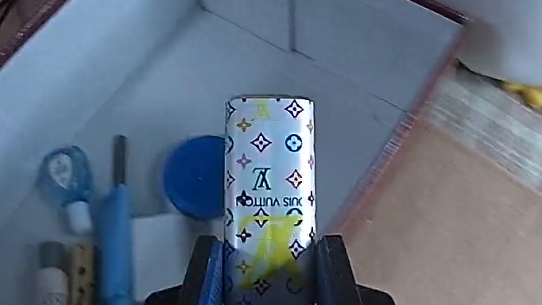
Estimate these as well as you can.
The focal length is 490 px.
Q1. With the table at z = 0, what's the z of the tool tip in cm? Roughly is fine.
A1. 14 cm.

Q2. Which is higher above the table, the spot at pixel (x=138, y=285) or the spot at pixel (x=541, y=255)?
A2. The spot at pixel (x=138, y=285).

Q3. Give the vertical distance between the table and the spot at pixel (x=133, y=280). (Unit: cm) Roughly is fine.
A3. 2 cm.

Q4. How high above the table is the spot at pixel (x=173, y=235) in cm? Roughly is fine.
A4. 2 cm.

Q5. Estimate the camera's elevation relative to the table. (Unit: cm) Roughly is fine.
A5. 27 cm.

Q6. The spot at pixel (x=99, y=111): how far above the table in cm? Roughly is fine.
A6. 0 cm.

